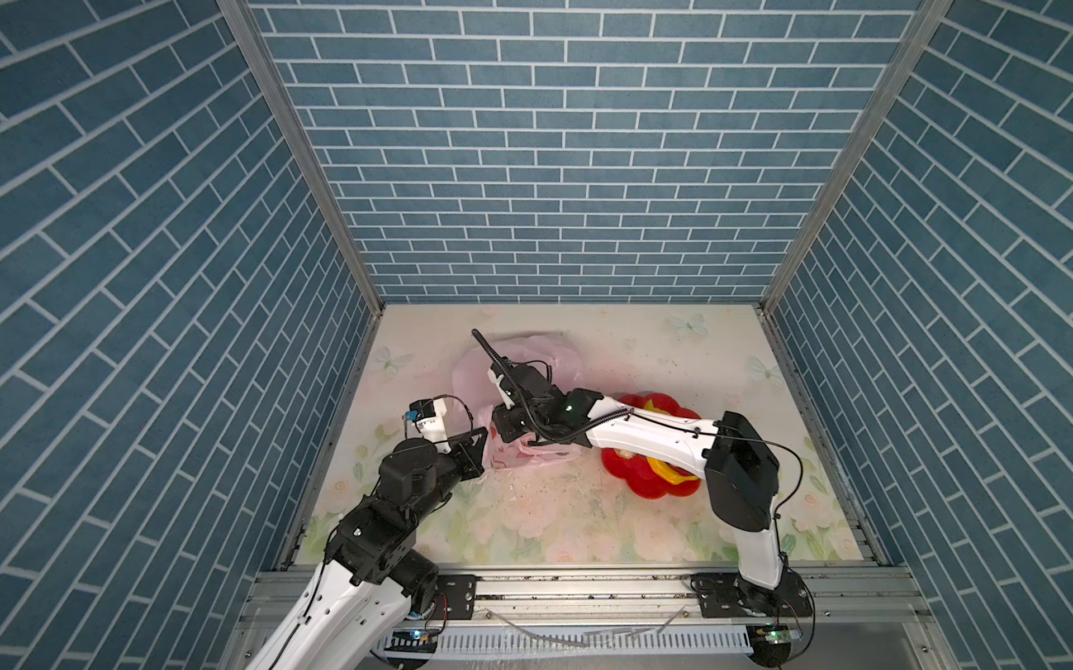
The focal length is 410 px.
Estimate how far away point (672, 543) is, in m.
0.823
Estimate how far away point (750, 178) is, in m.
0.968
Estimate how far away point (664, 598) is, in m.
0.767
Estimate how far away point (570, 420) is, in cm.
62.4
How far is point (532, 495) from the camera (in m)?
0.876
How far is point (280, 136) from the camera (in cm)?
84.8
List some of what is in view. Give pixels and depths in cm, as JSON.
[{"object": "aluminium base rail", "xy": [643, 604], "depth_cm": 75.1}]
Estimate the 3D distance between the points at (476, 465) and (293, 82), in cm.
82.2
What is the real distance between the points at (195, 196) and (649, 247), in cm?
93.9
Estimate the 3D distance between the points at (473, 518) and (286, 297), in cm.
60.3
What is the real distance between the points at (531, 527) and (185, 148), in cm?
86.9
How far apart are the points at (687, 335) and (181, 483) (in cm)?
111.0
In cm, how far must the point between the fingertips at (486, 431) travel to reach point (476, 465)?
10.8
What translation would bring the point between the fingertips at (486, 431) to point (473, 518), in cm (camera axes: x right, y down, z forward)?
-4.5, 20.2, 11.0
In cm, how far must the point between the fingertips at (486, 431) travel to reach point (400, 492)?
23.6
